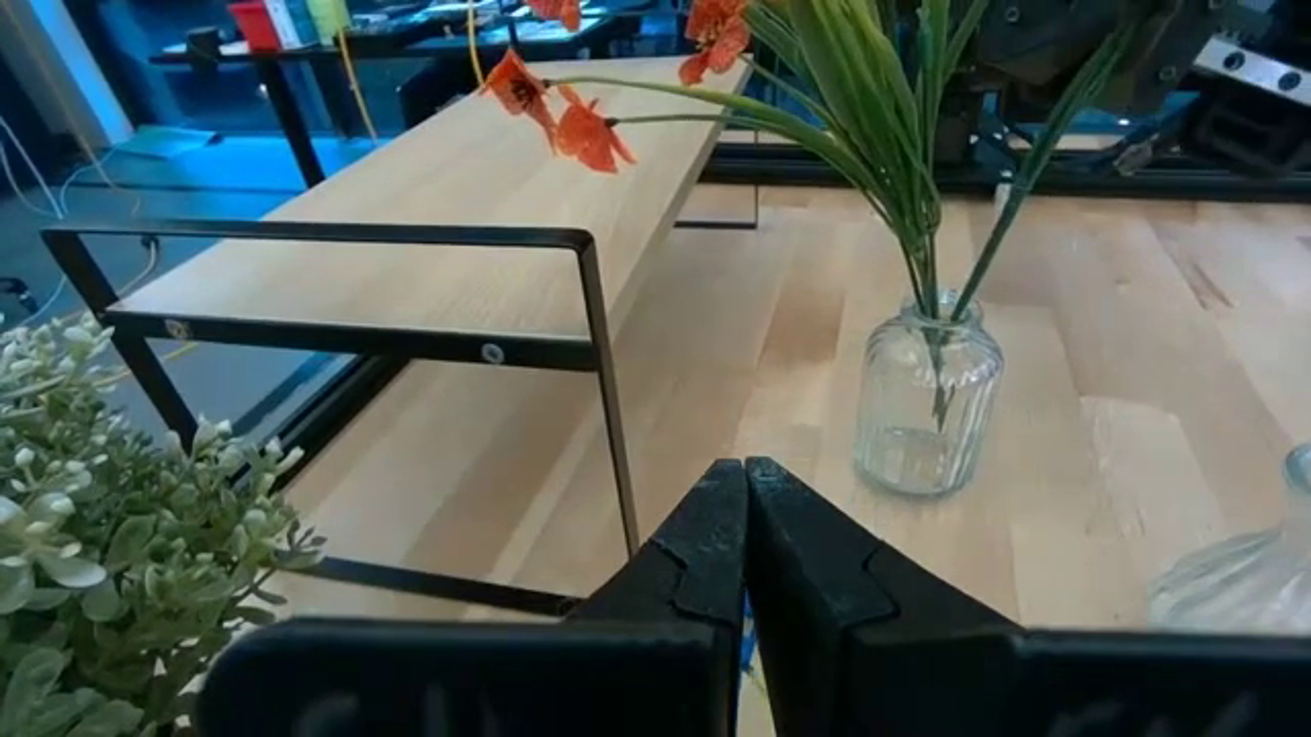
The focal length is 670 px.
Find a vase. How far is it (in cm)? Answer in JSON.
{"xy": [935, 361], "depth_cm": 29.8}
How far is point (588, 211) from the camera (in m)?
0.296
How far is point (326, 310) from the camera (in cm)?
24.0
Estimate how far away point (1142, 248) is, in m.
0.523
